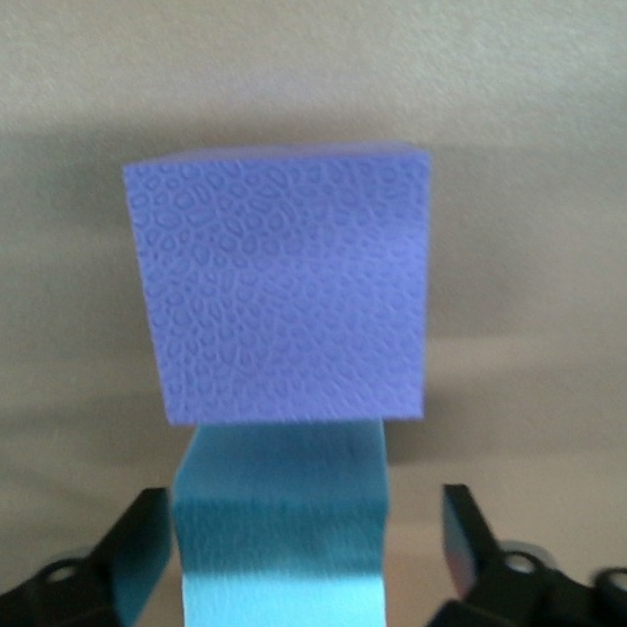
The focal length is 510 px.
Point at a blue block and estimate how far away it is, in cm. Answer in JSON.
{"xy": [280, 504], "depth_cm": 12.9}
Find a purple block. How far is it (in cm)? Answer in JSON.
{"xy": [282, 255], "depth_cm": 10.6}
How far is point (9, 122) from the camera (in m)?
0.15
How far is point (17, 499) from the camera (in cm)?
20.6
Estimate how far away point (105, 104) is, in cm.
15.0
